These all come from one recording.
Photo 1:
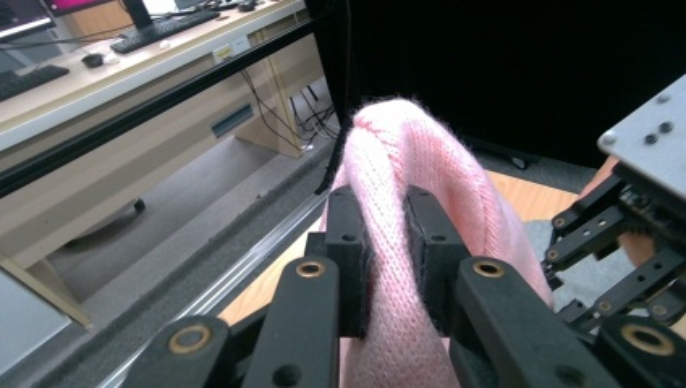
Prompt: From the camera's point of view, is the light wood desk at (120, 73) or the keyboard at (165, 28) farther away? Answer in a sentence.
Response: Comparing how far the keyboard at (165, 28) and the light wood desk at (120, 73) are from the camera, the farther is the keyboard.

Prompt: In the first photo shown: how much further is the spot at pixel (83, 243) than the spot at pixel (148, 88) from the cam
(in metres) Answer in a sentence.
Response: Depth-wise, the spot at pixel (83, 243) exceeds the spot at pixel (148, 88) by 0.46 metres.

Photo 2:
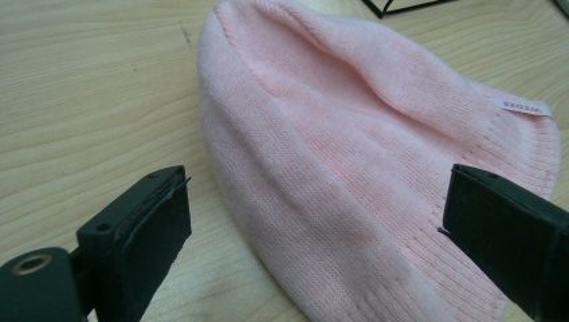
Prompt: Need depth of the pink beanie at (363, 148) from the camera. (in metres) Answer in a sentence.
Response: The pink beanie at (363, 148) has a depth from the camera of 0.17 metres.

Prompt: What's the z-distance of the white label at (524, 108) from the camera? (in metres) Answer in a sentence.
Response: The white label at (524, 108) appears at a camera distance of 0.21 metres.

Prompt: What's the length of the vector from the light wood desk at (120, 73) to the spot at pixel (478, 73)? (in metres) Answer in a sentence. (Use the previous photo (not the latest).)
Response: The vector from the light wood desk at (120, 73) to the spot at pixel (478, 73) has a length of 1.27 metres.

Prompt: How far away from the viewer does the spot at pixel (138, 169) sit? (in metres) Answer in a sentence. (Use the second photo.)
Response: The distance from the camera to the spot at pixel (138, 169) is 0.17 metres.

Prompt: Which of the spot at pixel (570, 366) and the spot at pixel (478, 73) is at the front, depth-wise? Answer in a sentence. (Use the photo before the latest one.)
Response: The nearer to the camera, of the spot at pixel (570, 366) and the spot at pixel (478, 73), is the spot at pixel (570, 366).

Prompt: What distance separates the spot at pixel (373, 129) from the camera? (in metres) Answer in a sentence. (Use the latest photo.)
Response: Judging by eye, the spot at pixel (373, 129) is 0.18 metres from the camera.

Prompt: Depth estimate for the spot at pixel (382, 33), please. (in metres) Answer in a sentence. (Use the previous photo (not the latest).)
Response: The spot at pixel (382, 33) appears at a camera distance of 1.48 metres.

